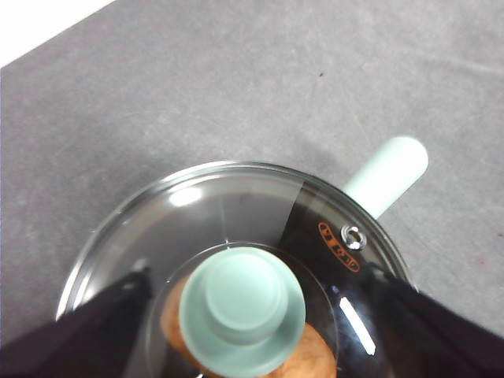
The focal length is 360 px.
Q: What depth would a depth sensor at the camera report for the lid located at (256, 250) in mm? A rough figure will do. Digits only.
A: 138
